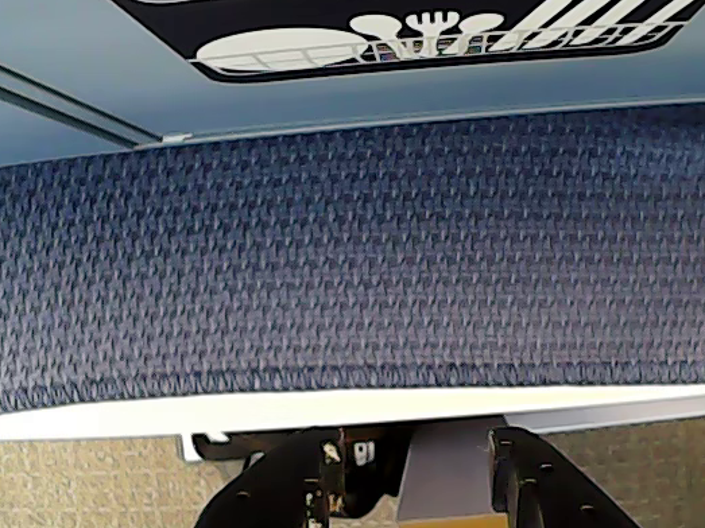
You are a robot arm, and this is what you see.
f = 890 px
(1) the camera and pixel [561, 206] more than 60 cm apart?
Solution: No.
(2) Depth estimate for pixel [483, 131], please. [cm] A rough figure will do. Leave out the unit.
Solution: 26
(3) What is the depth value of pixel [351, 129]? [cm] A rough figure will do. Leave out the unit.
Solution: 26
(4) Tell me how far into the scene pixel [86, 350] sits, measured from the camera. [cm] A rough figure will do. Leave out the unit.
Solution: 27
